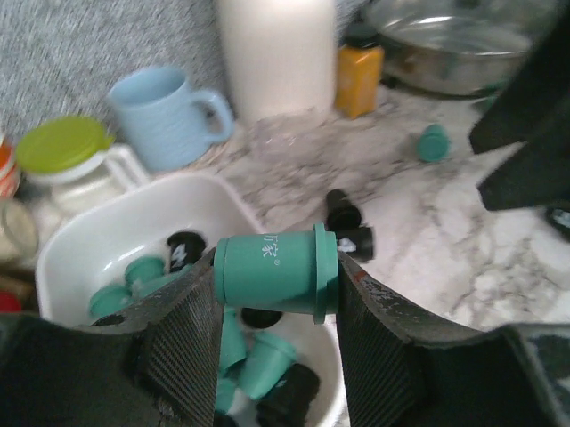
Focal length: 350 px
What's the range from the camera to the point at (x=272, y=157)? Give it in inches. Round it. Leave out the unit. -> 16
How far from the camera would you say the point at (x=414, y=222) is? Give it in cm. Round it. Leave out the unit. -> 35
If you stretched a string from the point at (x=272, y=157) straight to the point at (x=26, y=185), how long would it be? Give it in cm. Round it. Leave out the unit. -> 30
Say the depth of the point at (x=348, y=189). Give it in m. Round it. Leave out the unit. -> 0.38
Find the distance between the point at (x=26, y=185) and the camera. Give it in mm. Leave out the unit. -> 417
